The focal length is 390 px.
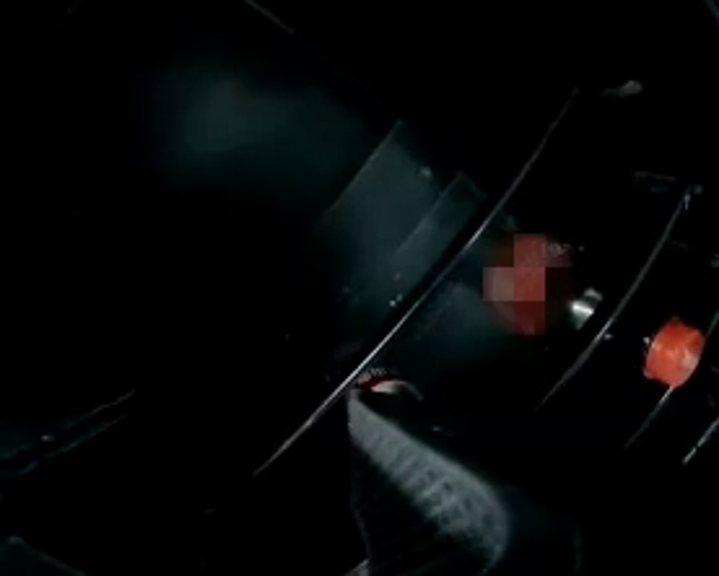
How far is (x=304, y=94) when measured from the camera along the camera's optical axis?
356 millimetres

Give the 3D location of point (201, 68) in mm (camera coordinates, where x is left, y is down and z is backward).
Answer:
(146, -212, -321)

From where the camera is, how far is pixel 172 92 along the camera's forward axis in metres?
0.322

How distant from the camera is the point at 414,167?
398mm

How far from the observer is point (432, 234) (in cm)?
40.6

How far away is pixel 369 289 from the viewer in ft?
1.396

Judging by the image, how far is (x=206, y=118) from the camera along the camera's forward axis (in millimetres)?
340

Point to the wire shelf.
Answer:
[442, 268]

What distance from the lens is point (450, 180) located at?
0.407 meters

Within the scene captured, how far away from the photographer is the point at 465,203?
40.2 centimetres
